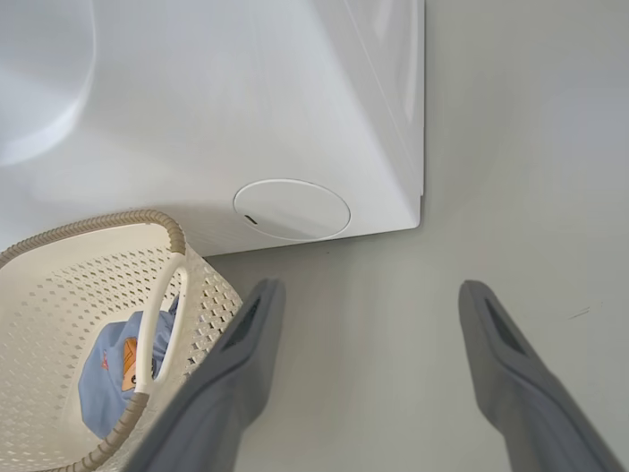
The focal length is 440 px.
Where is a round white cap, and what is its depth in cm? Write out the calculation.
Location: (291, 209)
Edges: (233, 200), (350, 219)
Size in the image = sqrt((350 - 233)^2 + (219 - 200)^2) = 119 px
Actual size: about 11.3 cm
Distance = focal length * actual size / size in the image = 440 * 11.3 / 119 = 41.8 cm
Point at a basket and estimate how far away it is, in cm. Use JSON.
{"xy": [17, 345], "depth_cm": 47.6}
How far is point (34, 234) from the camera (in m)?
0.486
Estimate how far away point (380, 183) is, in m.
0.372
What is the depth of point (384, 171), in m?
0.358
